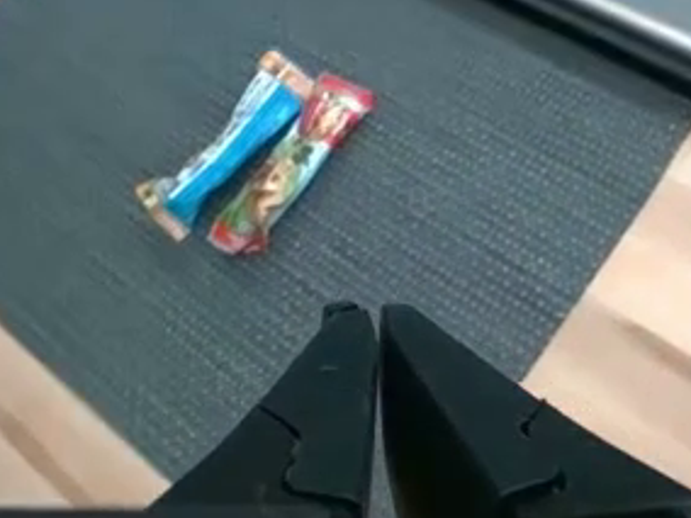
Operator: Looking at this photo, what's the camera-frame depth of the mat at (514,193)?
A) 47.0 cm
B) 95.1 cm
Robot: A)
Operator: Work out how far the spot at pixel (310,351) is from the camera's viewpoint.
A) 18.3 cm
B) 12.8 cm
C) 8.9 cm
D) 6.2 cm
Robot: C)
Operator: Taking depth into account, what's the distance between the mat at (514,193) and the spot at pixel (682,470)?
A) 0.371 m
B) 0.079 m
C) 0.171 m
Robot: C)
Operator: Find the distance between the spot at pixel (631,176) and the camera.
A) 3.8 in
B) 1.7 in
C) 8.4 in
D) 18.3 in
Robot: D)
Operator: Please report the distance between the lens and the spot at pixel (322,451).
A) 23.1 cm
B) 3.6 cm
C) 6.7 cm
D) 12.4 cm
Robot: C)
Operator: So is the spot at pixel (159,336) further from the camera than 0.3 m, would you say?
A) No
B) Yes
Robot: B)
